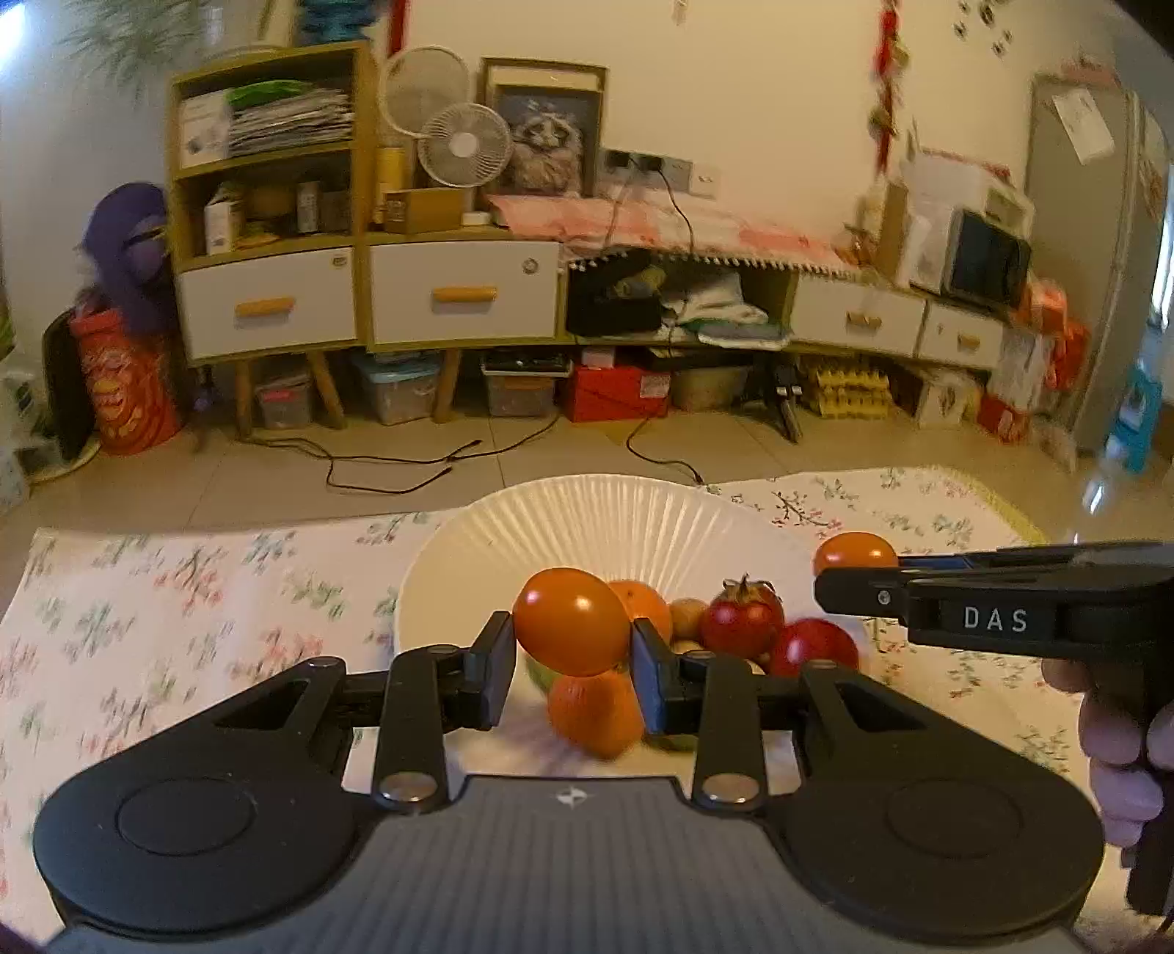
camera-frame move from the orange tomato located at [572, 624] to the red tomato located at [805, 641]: 0.09 metres to the right, 0.02 metres down and 0.06 metres forward
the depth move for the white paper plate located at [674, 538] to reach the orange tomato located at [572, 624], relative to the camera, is closer
